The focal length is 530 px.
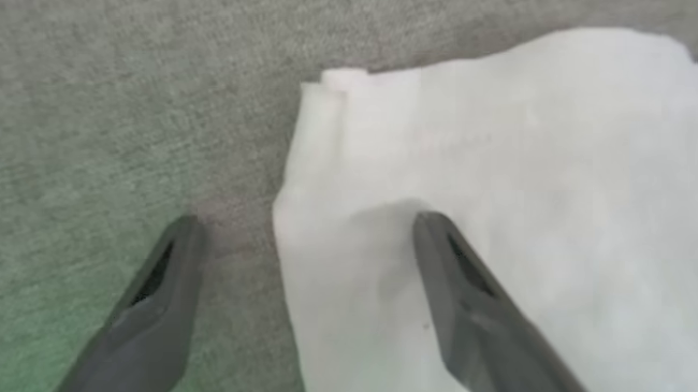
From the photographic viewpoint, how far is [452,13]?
0.149 meters

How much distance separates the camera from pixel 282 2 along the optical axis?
142 millimetres

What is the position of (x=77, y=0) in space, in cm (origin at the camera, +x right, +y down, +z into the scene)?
(-7.2, -5.2, 13.3)

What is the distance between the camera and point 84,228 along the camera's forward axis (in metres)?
0.128

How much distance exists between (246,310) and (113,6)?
0.087 m

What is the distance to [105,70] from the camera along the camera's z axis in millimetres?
132

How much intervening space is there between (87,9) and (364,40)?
7.5 centimetres

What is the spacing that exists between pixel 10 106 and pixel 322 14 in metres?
0.085

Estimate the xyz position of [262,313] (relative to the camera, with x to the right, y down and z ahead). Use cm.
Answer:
(-2.1, 2.8, 13.3)

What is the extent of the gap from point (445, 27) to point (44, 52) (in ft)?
0.356

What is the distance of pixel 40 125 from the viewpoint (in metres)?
0.129

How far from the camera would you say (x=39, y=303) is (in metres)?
0.124

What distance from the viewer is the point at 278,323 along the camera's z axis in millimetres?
134

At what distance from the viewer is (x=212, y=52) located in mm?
137

